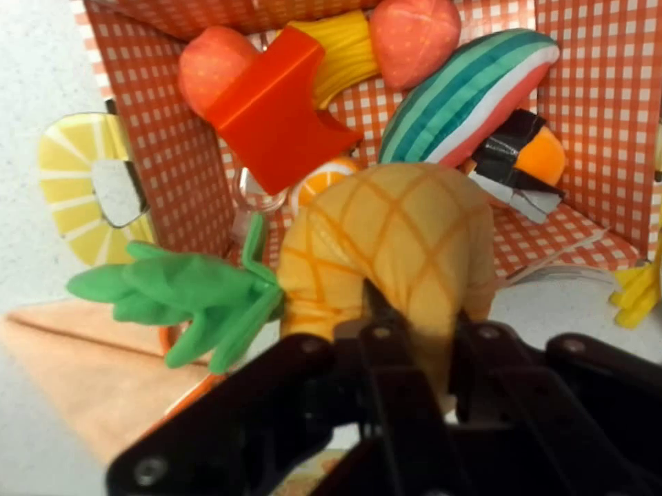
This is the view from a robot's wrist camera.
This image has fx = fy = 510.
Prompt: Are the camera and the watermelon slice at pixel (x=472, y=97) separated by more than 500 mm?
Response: no

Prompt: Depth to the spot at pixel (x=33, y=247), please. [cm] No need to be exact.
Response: The camera is 36 cm from the spot at pixel (x=33, y=247).

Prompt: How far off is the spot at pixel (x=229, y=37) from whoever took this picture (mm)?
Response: It's 273 mm away.

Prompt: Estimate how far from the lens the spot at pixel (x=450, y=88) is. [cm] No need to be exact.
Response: It's roughly 26 cm from the lens.

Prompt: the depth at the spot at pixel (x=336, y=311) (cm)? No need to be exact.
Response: About 16 cm.

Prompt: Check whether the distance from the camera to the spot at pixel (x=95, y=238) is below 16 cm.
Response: no

